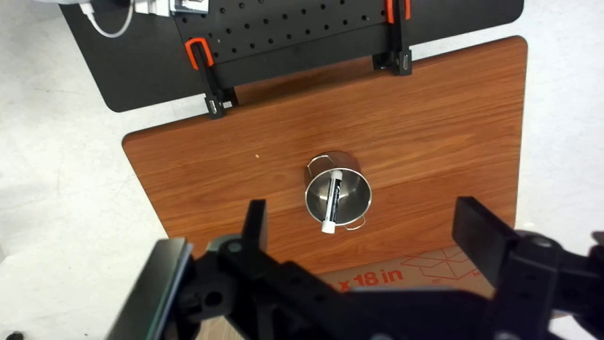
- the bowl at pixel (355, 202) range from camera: 21.5 inches
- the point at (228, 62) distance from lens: 19.2 inches
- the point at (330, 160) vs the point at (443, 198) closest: The point at (330, 160)
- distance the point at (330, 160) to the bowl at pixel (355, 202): 3.4 inches
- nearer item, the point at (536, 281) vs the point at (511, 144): The point at (536, 281)
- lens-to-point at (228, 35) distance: 18.4 inches
